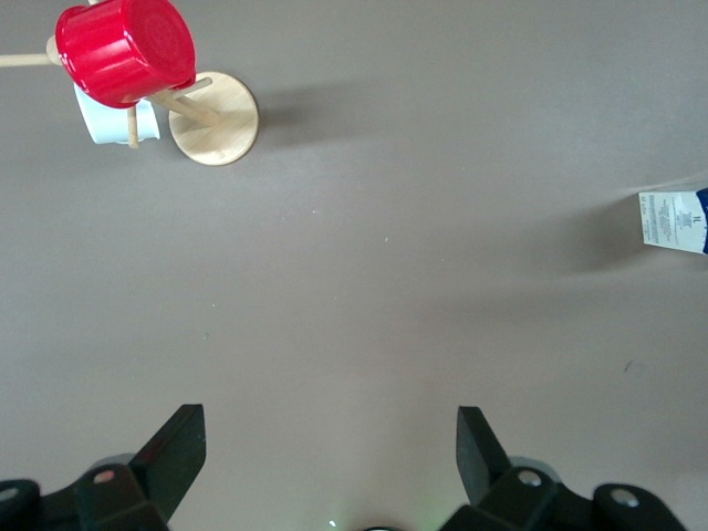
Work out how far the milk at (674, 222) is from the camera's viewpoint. 51.6 centimetres.
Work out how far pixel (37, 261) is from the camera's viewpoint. 65.3 centimetres.
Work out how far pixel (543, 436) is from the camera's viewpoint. 64.2 centimetres.
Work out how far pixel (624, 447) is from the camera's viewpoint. 63.6 centimetres.
